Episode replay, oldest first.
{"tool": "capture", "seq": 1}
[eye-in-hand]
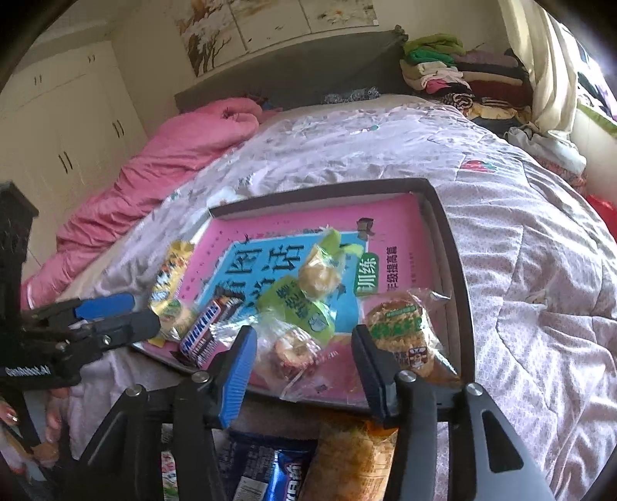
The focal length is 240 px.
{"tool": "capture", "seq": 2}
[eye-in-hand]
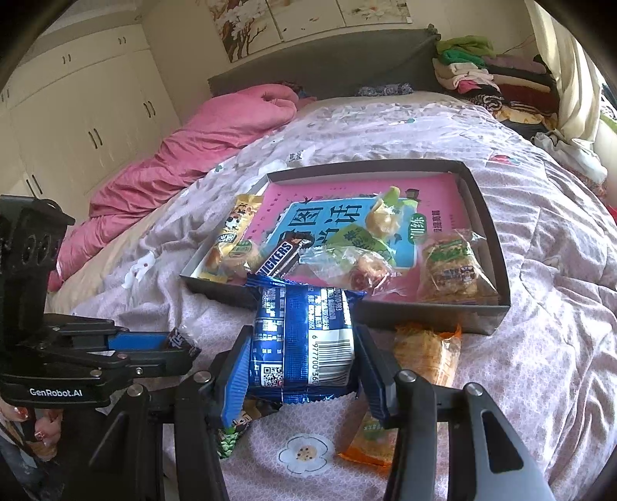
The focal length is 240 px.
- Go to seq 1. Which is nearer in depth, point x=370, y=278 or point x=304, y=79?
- point x=370, y=278
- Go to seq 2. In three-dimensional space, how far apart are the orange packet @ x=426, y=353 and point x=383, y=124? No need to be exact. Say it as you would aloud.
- sixty-seven centimetres
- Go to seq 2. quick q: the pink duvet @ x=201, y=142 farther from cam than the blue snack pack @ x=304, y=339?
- yes
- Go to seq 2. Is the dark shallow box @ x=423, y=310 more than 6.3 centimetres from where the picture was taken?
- yes
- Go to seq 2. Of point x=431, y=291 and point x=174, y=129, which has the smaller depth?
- point x=431, y=291
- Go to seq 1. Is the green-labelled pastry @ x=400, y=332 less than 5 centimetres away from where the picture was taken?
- no
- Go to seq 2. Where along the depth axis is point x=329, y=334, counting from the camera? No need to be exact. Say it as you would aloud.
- eleven centimetres
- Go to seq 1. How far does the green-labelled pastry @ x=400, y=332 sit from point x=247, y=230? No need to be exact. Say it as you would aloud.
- twenty-four centimetres
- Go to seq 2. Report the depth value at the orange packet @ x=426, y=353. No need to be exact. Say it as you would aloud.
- twelve centimetres
